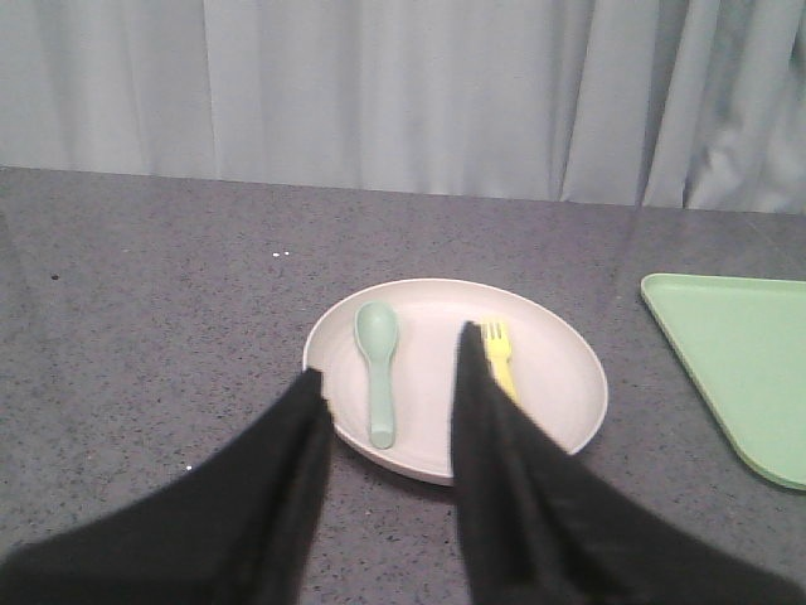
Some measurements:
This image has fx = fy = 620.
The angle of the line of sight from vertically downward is 56°.
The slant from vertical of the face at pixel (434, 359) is 85°.
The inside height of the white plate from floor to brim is 0.030 m.
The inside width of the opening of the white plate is 0.205 m.
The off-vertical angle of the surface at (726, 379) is 89°.
